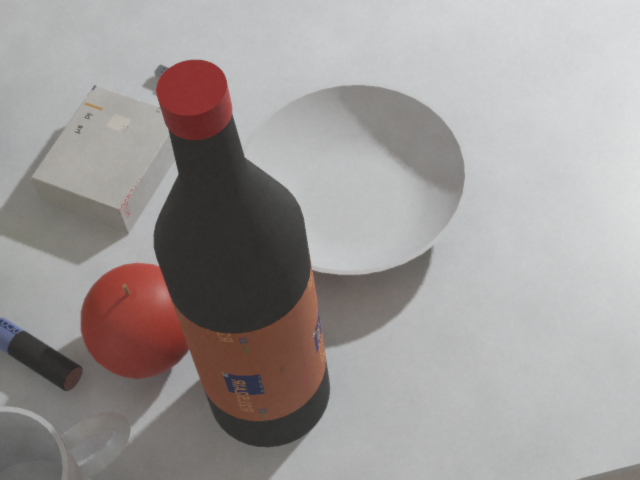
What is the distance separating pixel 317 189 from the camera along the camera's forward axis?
851 millimetres

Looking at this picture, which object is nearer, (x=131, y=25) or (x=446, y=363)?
(x=446, y=363)

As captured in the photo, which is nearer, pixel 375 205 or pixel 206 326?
pixel 206 326

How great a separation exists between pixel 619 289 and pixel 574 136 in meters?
0.123

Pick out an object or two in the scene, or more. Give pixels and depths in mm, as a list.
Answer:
- box [107, 160]: 845 mm

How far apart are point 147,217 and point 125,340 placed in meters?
0.136

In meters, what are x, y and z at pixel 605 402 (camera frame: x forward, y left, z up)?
(0.759, -0.173, -0.099)

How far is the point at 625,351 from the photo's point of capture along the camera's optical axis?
77.6cm

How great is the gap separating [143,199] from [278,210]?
27.3cm

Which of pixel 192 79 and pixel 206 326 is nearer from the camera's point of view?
pixel 192 79

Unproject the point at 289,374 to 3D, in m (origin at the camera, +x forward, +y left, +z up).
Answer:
(0.688, 0.017, -0.074)

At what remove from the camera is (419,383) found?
0.775 meters

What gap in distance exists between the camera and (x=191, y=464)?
758mm

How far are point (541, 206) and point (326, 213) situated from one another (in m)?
0.144

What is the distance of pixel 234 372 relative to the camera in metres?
0.672

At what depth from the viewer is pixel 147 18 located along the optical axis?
0.950m

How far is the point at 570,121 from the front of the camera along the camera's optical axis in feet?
2.855

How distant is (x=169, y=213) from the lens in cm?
59.4
